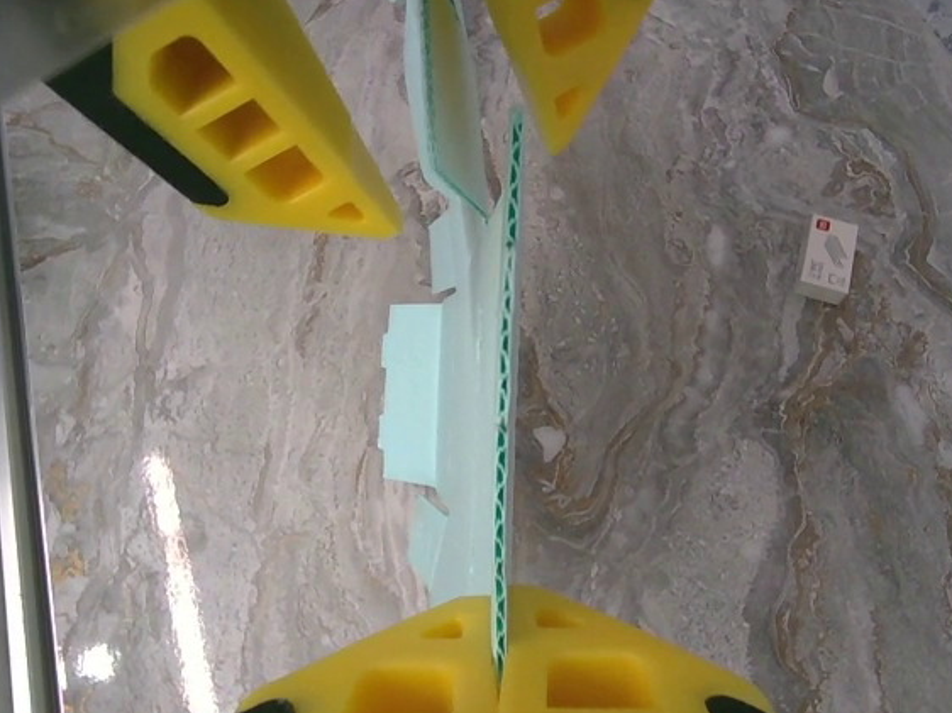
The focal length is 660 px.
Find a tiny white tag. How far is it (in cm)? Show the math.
Location: (824, 271)
Edges: (804, 253), (851, 266)
Size in pixels = sqrt((851 - 804)**2 + (266 - 253)**2) = 49 px
Real size ~ 3.1 cm
Depth = focal length * real size / size in pixels = 660 * 3.1 / 49 = 41.8 cm
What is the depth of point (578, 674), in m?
0.072
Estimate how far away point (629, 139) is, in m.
0.481
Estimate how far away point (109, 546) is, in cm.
37.2
